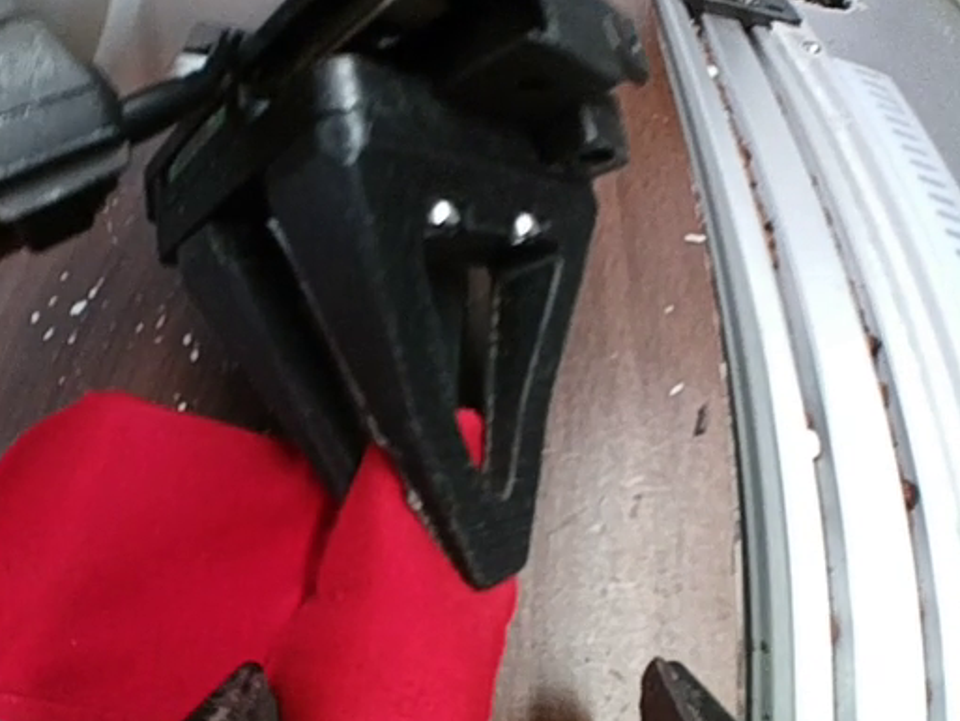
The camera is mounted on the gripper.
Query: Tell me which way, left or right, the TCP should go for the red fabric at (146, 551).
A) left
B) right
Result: A)
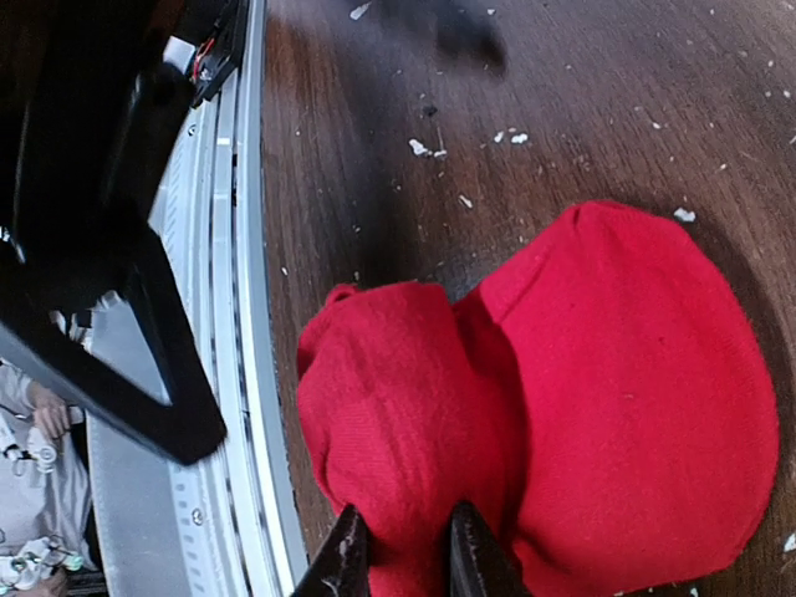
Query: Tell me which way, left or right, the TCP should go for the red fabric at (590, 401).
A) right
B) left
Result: A)
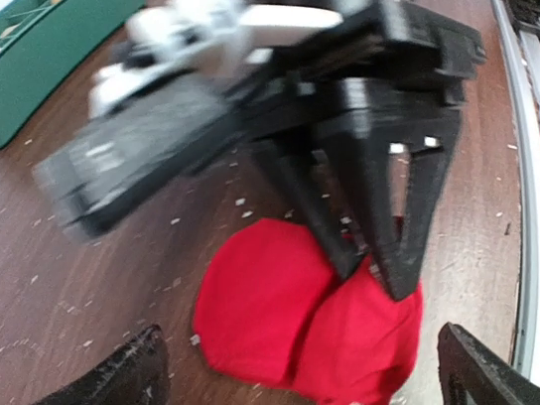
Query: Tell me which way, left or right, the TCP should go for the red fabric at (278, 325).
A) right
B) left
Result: B)
